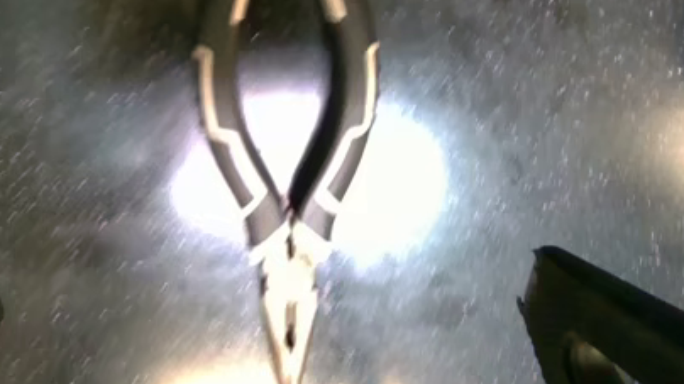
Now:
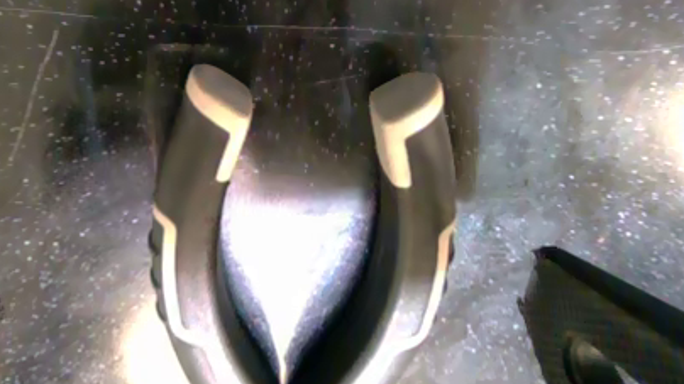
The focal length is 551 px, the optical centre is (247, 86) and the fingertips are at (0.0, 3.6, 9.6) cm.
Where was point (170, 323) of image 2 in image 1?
[209, 128]
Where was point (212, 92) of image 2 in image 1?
out of view
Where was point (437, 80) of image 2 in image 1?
out of view
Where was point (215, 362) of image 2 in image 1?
[238, 155]
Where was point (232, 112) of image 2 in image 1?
out of view
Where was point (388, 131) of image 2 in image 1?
out of view
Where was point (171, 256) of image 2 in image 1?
[209, 72]
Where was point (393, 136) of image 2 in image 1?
out of view
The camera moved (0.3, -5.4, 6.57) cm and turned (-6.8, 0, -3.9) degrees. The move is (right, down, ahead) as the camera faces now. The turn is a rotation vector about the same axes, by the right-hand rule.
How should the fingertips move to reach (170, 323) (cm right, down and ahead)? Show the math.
Same point in image 1: (209, 128)
Lens distortion: small
Corrected for the turn = (209, 128) rotated by (6.8, 0, 3.9) degrees = (209, 60)
Shift in y = 60 - 323 = -263 px
Pixels from centre = 60 - 86 = -26 px
Depth = (focal length × move down - pixels from centre × move ahead) / shift = (551 × (-5.4) - (-26) × 6.57) / (-263) = (-2975.4 - (-170.82)) / (-263) = -2804.58 / (-263) = 10.7 cm
Right of the camera = (x - centre x) × depth / focal length = (170 - 247) × 10.7 / 551 = -1.5 cm
Down from the camera = (y - centre y) × depth / focal length = (323 - 86) × 10.7 / 551 = 4.6 cm
From the fingertips = (right, down, depth) - fingertips = (-1.5, 4.6, 10.7) - (0.0, 3.6, 9.6) = (-1.5, 1.0, 1.1) cm
Would closing now pinch that exact spot? maybe
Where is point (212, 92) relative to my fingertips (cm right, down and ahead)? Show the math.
Same point in image 1: out of view, so can't triangulate
Estimated depth ≈ 9.1 cm
Right of the camera = (x - centre x) × depth / focal length = (212 - 247) × 9.1 / 551 = -0.6 cm
Down from the camera = (y - centre y) × depth / focal length = (92 - 86) × 9.1 / 551 = 0.1 cm
From the fingertips = (right, down, depth) - fingertips = (-0.6, 0.1, 9.1) - (0.0, 3.6, 9.6) = (-0.6, -3.5, -0.5) cm
Would closing now pinch that exact spot? no
